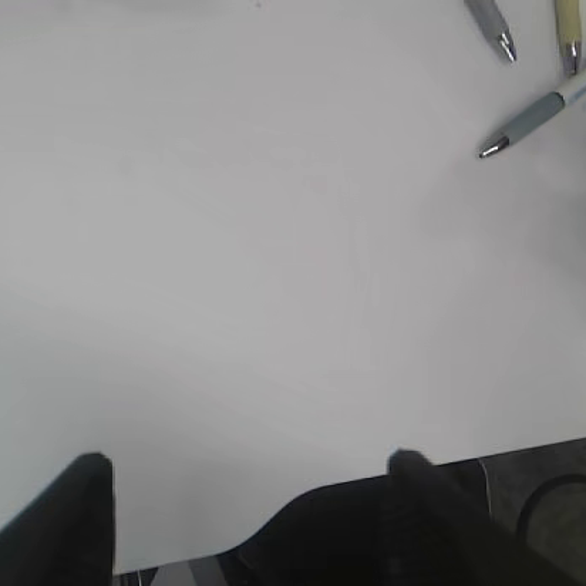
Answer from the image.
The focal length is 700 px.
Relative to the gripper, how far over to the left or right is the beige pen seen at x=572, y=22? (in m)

0.181 right

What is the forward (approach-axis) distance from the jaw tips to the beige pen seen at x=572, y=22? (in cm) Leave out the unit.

32.4

